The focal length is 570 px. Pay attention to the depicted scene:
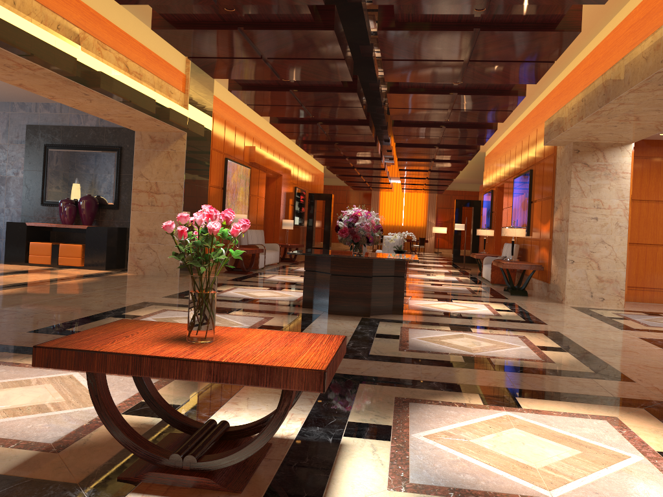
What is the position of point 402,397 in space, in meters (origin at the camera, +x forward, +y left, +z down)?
(3.68, -0.46, 1.10)

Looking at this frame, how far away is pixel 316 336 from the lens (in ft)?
9.05

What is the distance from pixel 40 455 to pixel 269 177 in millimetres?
16402

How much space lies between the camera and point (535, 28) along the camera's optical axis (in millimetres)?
6137

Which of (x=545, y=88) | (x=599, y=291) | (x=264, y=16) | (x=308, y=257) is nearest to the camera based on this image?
(x=264, y=16)

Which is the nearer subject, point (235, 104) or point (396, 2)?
point (396, 2)

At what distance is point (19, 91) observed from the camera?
37.5 ft

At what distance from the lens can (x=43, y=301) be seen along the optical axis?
6.95 metres

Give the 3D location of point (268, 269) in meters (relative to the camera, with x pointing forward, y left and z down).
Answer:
(13.91, 1.53, 1.07)

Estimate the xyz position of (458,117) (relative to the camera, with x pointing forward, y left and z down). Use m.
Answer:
(10.80, -2.38, -2.04)

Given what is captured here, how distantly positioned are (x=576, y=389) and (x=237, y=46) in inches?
214

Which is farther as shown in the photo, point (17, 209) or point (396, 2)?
point (17, 209)

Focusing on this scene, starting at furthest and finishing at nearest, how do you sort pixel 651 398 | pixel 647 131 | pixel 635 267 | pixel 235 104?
pixel 235 104, pixel 635 267, pixel 647 131, pixel 651 398

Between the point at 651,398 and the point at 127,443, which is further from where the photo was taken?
the point at 651,398

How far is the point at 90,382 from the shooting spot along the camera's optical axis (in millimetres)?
2374

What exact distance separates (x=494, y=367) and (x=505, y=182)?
12.1 metres

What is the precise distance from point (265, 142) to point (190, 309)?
14.8 metres

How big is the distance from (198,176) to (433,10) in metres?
6.84

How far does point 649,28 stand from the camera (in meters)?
6.62

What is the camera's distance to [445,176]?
71.2ft

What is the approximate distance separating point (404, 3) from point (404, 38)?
3.30 feet

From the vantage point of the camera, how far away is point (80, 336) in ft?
8.08

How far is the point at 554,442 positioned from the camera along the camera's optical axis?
300 centimetres
